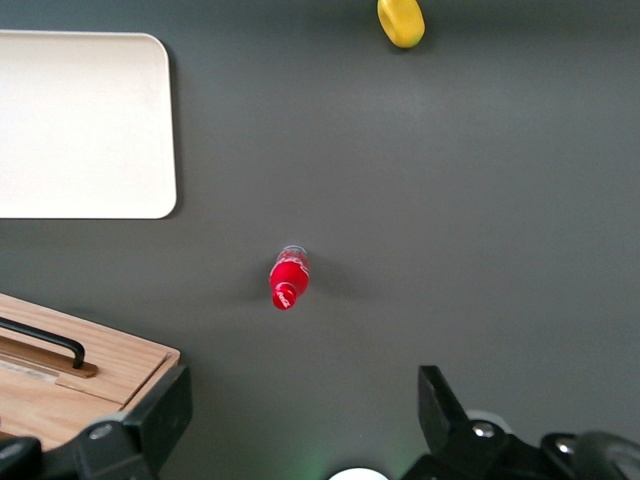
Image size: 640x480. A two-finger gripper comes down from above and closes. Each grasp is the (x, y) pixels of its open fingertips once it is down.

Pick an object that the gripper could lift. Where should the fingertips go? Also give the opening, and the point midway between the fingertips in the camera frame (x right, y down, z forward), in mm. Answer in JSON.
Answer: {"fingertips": [[259, 281], [311, 294]], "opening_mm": 67, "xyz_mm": [-48, 59, 474]}

